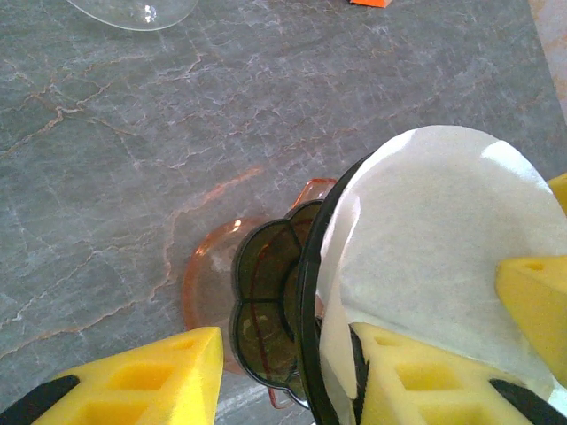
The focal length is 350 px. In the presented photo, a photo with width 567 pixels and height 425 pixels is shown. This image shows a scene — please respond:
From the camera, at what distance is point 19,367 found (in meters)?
0.182

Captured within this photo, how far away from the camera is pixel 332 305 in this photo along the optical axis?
0.082 m

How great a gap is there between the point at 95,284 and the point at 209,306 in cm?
7.1

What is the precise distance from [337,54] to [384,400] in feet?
1.083

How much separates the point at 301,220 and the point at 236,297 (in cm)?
4.7

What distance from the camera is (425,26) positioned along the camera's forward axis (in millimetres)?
406

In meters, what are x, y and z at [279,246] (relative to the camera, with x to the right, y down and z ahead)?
(0.000, 0.015, 0.162)

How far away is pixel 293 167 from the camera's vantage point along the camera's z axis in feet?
0.932

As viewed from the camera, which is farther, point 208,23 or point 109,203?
point 208,23

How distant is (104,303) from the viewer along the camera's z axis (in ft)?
0.673

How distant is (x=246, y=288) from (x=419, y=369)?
9.2 centimetres

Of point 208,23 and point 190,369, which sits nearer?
point 190,369

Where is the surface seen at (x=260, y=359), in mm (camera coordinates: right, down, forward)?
(-8, 63, 149)

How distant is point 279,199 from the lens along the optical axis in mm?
272

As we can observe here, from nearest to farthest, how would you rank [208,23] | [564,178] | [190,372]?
1. [190,372]
2. [564,178]
3. [208,23]

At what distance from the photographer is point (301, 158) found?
0.289 m

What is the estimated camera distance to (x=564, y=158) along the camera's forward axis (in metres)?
0.504

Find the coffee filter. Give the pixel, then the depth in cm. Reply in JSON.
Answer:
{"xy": [434, 240], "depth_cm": 12.1}
